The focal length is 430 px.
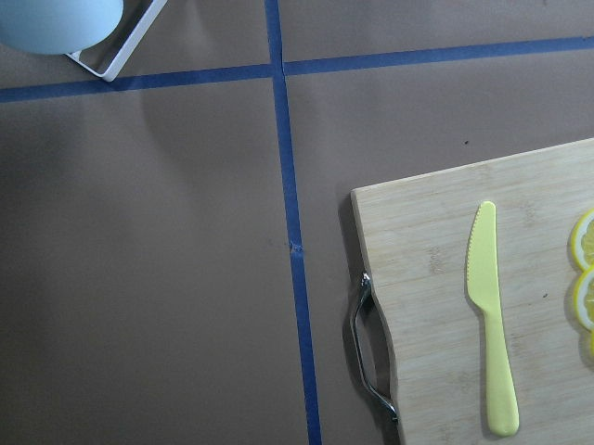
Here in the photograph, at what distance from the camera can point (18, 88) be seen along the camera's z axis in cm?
31.0

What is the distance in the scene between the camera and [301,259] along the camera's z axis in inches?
12.72

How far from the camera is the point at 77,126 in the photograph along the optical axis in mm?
313

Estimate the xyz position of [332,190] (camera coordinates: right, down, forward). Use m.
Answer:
(0.026, -0.026, 0.322)

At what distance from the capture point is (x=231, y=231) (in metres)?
0.320

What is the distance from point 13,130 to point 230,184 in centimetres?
16.1

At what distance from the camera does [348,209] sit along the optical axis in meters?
0.323

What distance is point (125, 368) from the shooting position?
0.320 meters

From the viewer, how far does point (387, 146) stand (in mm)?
322

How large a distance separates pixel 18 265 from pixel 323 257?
8.78 inches

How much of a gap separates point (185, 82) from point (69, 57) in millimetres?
85

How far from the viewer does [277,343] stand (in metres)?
0.325

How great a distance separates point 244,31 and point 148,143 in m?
0.108

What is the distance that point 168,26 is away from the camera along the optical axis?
313mm

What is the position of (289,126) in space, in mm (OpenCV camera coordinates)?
(-6, -73, 319)

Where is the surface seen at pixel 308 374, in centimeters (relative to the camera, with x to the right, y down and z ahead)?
(0.8, 11.3, 32.7)

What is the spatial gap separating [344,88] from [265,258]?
139 millimetres
